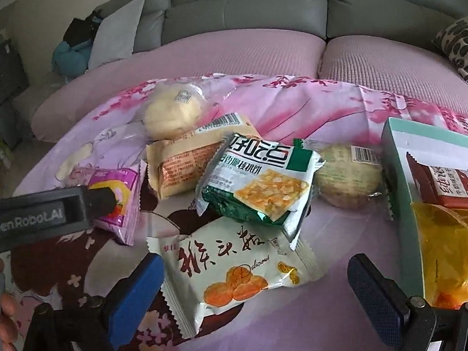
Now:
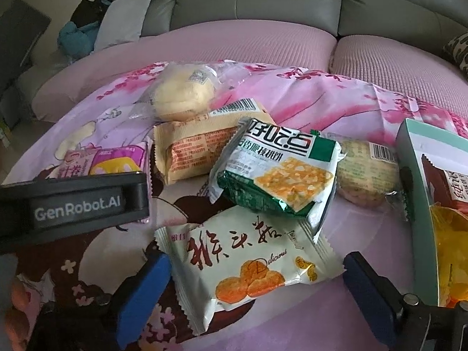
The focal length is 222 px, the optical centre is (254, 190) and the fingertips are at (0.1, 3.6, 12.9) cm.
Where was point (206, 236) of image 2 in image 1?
[195, 246]
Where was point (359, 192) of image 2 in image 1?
[341, 196]
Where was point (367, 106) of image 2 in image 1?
[353, 109]
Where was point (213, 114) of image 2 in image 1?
[199, 131]
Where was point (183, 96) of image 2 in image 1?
[171, 116]
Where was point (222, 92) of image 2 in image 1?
[208, 109]
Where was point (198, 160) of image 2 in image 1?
[188, 175]
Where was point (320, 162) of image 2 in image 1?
[297, 173]
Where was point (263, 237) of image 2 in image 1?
[247, 244]
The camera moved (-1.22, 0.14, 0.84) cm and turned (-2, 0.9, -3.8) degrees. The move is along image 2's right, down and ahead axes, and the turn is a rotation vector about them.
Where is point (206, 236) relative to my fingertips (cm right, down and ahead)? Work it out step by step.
Match in image 1: (195, 246)
Lens distortion: too large to triangulate
Depth ≈ 10.9 cm
Right of the camera = (x − centre x) × depth ÷ focal length = (206 − 254) × 10.9 ÷ 222 = -2.4 cm
Down from the camera = (y − centre y) × depth ÷ focal length = (236 − 190) × 10.9 ÷ 222 = 2.3 cm
From the fingertips = (right, down, depth) − fingertips = (-2.4, 2.3, 10.9) − (0.1, 3.6, 12.9) = (-2.5, -1.3, -2.0) cm
Between the fingers? maybe
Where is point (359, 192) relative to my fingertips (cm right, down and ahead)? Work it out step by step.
Match in image 1: (341, 196)
Lens distortion: too large to triangulate
Depth ≈ 12.7 cm
Right of the camera ≈ 6.6 cm
Down from the camera ≈ 0.2 cm
From the fingertips = (right, down, depth) − fingertips = (6.6, 0.2, 12.7) − (0.1, 3.6, 12.9) = (6.5, -3.4, -0.2) cm
Between the fingers? no
